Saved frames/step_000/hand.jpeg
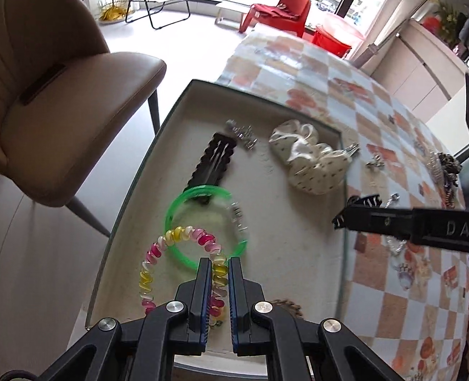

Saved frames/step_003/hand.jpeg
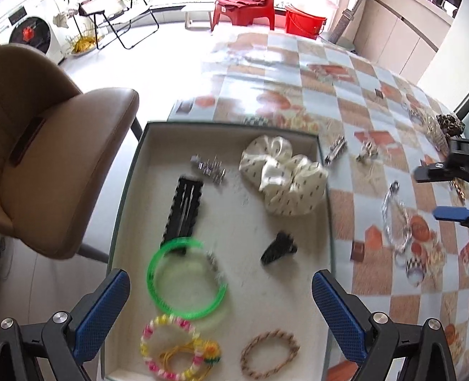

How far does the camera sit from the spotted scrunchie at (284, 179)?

217 mm

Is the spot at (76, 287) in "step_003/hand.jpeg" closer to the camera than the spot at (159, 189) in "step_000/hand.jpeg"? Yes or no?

No

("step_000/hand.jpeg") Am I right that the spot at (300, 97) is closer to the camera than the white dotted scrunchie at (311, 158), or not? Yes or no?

No

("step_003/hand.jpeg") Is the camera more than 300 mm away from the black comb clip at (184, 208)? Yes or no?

No

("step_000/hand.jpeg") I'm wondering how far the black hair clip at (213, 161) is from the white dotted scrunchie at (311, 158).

106 mm

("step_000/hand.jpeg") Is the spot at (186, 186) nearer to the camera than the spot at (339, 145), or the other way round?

The spot at (186, 186)

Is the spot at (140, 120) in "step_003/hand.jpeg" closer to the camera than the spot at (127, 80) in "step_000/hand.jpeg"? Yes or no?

No

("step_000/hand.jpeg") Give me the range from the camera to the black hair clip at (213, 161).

230 mm

